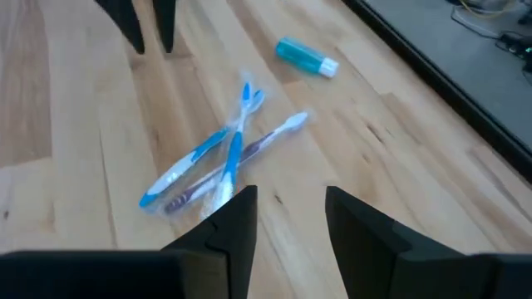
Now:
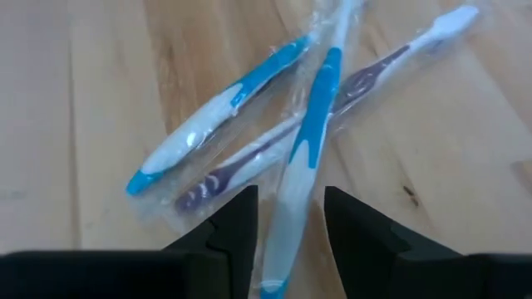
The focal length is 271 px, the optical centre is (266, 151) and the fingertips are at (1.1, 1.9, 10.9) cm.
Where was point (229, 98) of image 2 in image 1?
[189, 157]
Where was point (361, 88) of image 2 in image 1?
[253, 150]
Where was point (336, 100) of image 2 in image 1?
[241, 156]
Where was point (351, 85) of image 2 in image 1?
[248, 149]
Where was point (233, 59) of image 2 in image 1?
[191, 138]
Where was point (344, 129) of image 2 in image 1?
[246, 169]
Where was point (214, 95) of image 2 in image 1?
[182, 157]
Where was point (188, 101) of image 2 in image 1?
[168, 160]
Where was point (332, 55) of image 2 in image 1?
[237, 137]
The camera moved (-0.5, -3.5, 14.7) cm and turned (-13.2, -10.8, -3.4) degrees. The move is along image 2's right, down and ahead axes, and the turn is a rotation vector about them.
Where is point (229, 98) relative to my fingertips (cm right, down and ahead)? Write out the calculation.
In image 1: (189, 157)
Lens distortion: small, but the shift is too small to rely on once the turn is undone
Estimated depth ≈ 13.3 cm
Right of the camera = (x - centre x) × depth / focal length = (229 - 266) × 13.3 / 271 = -1.8 cm
Down from the camera = (y - centre y) × depth / focal length = (98 - 151) × 13.3 / 271 = -2.6 cm
From the fingertips = (right, down, depth) - fingertips = (-1.8, -2.6, 13.3) - (1.1, 1.9, 10.9) = (-2.9, -4.5, 2.4) cm
Is that point where the fingertips would close? no
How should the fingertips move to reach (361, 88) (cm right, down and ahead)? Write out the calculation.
In image 1: (253, 150)
Lens distortion: small
Without the rotation = (253, 150) rotated by (13.2, 10.8, 3.4) degrees = (307, 87)
Shift in x = 307 - 361 = -54 px
Pixels from centre = 307 - 266 = 41 px
Depth = (focal length × move right - pixels from centre × move ahead) / shift = (271 × (-0.5) - 41 × 14.7) / (-54) = (-135.5 - 602.7) / (-54) = -738.2 / (-54) = 13.7 cm
Right of the camera = (x - centre x) × depth / focal length = (361 - 266) × 13.7 / 271 = 4.8 cm
Down from the camera = (y - centre y) × depth / focal length = (88 - 151) × 13.7 / 271 = -3.2 cm
From the fingertips = (right, down, depth) - fingertips = (4.8, -3.2, 13.7) - (1.1, 1.9, 10.9) = (3.7, -5.1, 2.8) cm
Is that point where the fingertips would close? no
